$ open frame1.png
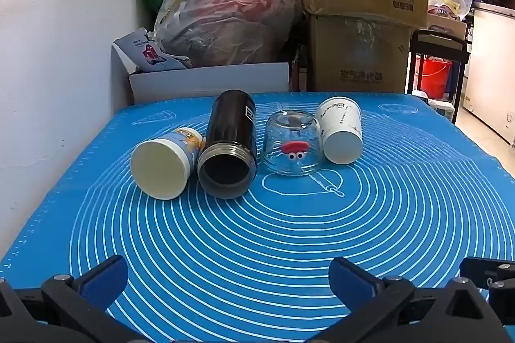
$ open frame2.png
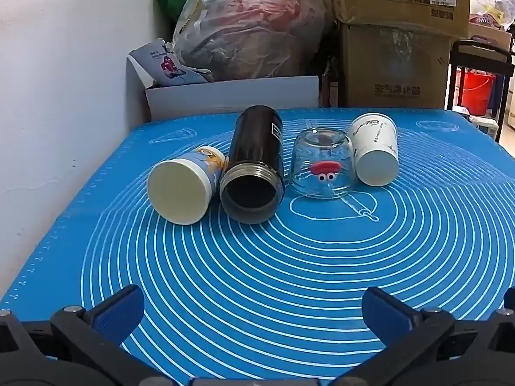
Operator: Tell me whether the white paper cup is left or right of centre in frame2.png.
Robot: right
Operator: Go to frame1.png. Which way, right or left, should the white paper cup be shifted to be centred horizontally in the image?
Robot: left
